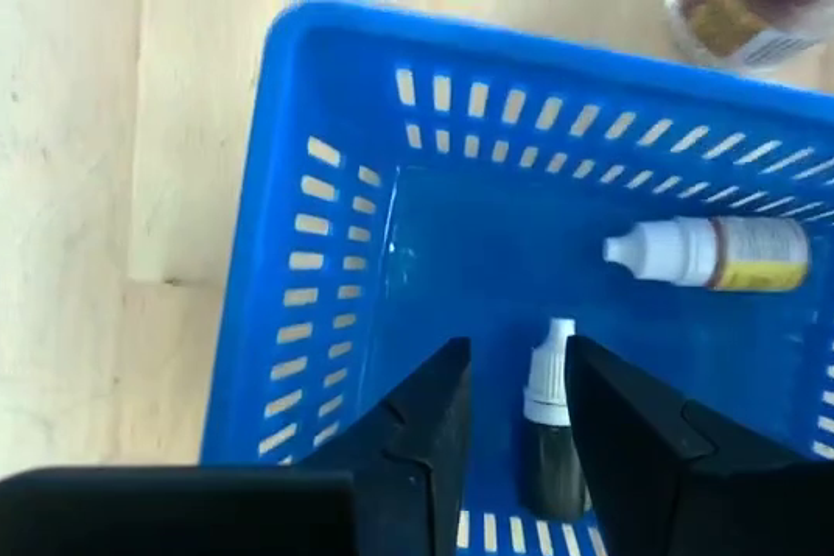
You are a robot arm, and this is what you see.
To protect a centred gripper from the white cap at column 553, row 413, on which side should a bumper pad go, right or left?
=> right
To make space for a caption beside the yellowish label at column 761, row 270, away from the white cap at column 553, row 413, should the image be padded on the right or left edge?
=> right
